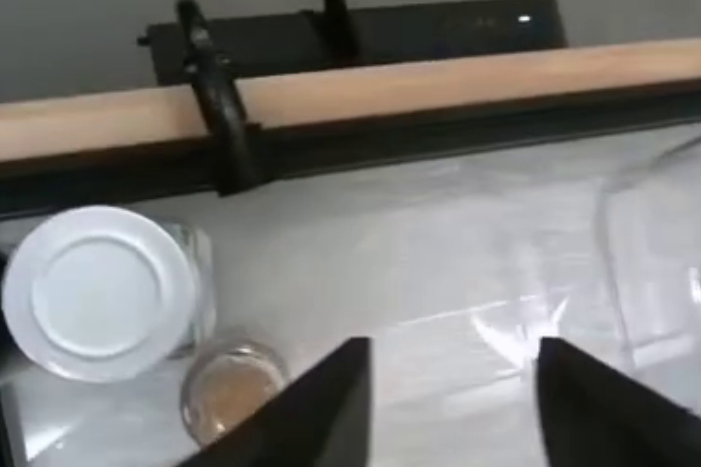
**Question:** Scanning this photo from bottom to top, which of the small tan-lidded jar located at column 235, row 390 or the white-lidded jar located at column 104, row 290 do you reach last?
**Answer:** the white-lidded jar

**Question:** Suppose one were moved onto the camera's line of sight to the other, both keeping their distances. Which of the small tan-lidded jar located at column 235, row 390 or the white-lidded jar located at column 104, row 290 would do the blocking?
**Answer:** the white-lidded jar

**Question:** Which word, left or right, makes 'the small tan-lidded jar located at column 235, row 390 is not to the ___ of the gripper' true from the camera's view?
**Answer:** right

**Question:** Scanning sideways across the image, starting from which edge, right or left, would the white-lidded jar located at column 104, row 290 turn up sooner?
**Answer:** left

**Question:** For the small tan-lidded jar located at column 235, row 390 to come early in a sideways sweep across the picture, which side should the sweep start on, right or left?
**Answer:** left

